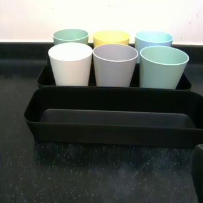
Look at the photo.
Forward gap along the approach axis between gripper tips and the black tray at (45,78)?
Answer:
28.3 cm
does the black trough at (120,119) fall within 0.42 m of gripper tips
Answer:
yes
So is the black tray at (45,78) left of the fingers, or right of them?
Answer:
left
